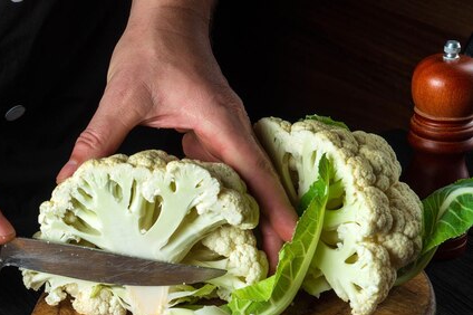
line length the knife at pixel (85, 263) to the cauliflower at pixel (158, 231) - 0.05 m
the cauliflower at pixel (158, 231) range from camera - 0.92 m
